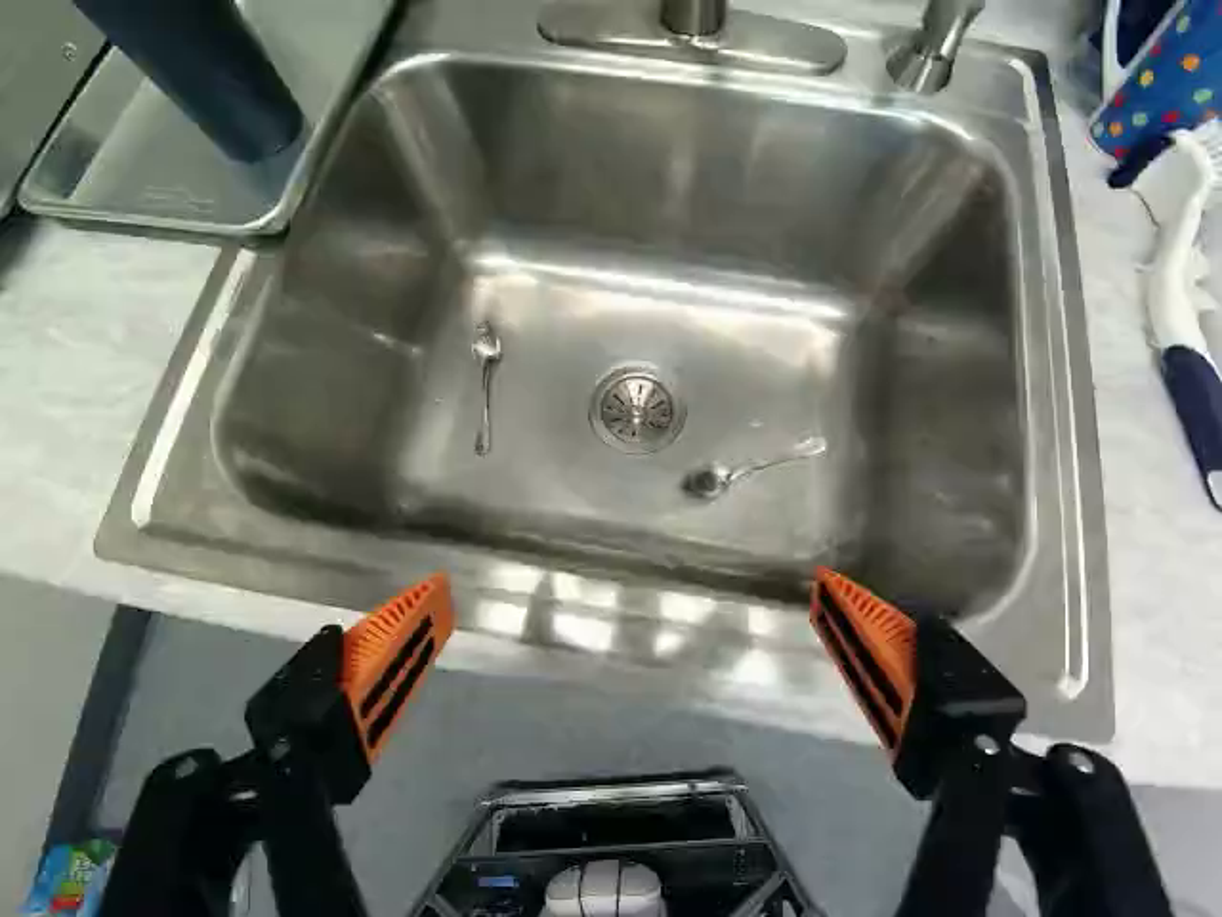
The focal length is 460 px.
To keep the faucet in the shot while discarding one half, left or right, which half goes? left
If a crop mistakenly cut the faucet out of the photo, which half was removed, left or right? right
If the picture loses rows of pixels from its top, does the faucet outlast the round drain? no
